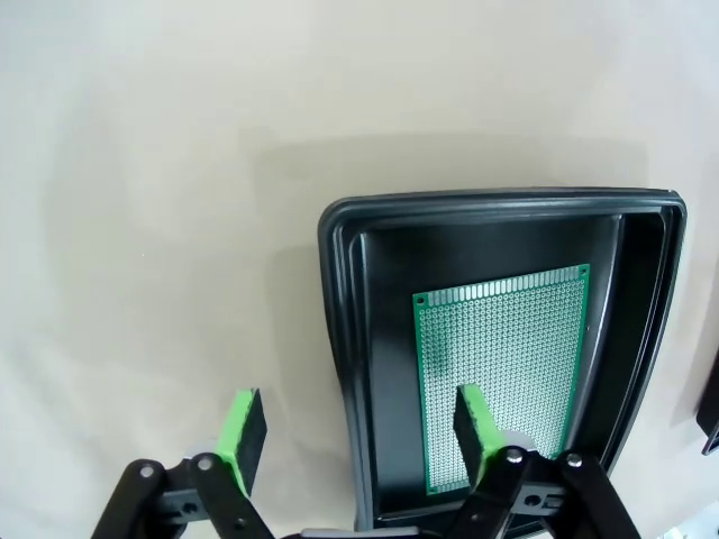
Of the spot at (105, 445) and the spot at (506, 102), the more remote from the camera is the spot at (105, 445).
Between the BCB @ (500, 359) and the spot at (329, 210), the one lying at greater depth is the BCB @ (500, 359).
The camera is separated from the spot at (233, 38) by 11.5 centimetres.
